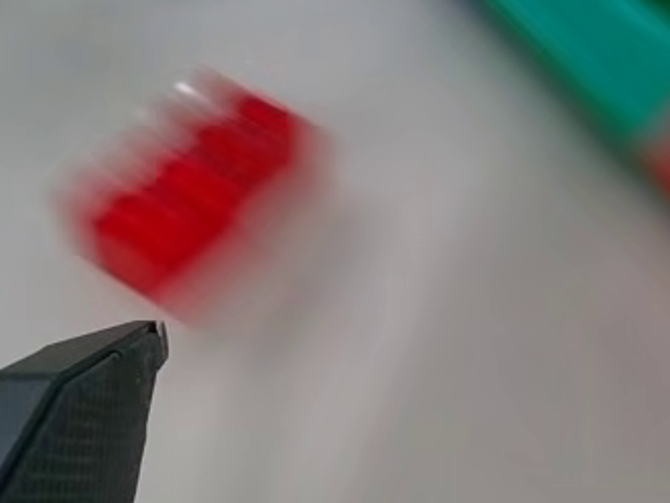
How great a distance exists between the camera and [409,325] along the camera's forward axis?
206 millimetres

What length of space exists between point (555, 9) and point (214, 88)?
0.112 m

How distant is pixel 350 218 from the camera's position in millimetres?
234

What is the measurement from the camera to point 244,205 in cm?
20.7

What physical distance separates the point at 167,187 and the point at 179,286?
25 mm

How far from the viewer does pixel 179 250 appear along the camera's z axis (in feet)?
0.643

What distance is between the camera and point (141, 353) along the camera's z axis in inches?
3.88

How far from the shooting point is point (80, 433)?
0.258ft

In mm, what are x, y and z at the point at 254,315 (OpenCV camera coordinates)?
(-21, 17, 213)

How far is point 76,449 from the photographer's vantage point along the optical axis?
0.077 metres

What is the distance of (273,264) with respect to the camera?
224 mm

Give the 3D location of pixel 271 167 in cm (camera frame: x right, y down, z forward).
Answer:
(-1.6, -2.2, 21.2)

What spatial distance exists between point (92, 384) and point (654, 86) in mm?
171

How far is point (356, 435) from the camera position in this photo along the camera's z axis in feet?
0.607

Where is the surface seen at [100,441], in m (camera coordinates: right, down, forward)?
(-0.024, 0.020, 0.083)
